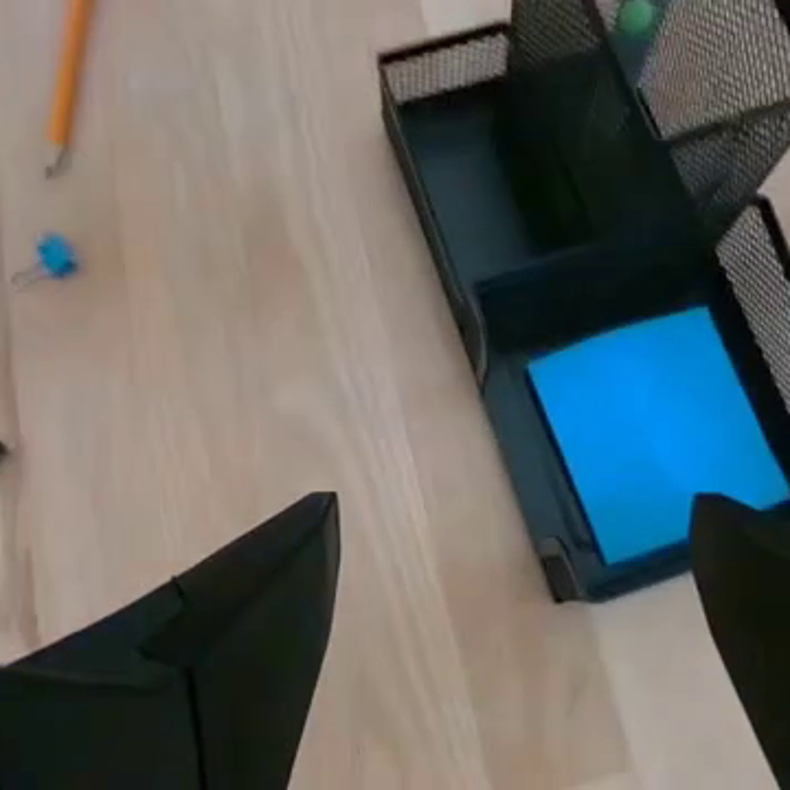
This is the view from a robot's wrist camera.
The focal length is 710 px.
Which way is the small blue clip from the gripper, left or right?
Going by the photo, left.
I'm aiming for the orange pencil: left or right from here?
I'd say left.
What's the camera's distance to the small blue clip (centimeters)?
27.2 cm from the camera.
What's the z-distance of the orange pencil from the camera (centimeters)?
It's 29.8 cm away.
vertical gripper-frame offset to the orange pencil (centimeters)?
Target offset 8.8 cm up.
